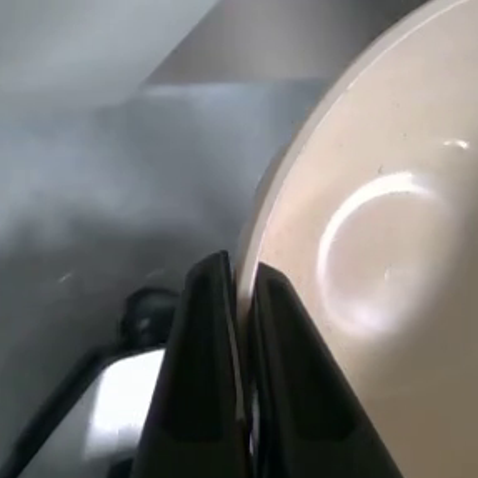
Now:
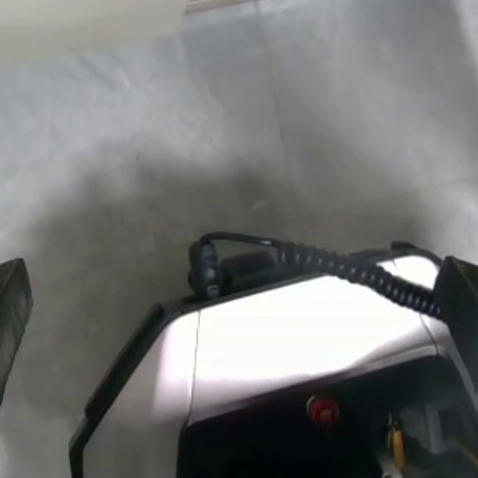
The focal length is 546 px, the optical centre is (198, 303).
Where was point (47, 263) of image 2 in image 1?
out of view
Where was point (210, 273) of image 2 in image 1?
[145, 323]
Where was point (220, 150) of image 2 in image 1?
[146, 211]
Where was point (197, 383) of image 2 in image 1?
[123, 425]
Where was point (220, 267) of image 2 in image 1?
[153, 318]
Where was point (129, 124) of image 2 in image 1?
[64, 178]
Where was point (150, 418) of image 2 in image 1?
[82, 455]
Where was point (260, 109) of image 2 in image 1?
[184, 178]
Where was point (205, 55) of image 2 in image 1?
[140, 126]
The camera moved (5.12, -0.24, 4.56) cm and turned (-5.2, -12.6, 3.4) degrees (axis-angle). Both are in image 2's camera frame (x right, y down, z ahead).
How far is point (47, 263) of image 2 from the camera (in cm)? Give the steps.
Same point in image 1: out of view, so can't triangulate
Depth ≈ 63.3 cm
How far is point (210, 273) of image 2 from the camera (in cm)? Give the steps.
Same point in image 1: (145, 323)
Lens distortion: small
Corrected for the turn = (145, 323) rotated by (5.2, 12.6, -3.4) degrees = (265, 273)
Shift in x = 265 - 210 = 55 px
Pixels from centre = 265 - 198 = 67 px
Depth = (focal length * move right - pixels from centre * move ahead) / shift = (546 * 5.12 - 67 * 4.56) / 55 = (2795.52 - 305.52) / 55 = 2490 / 55 = 45.3 cm
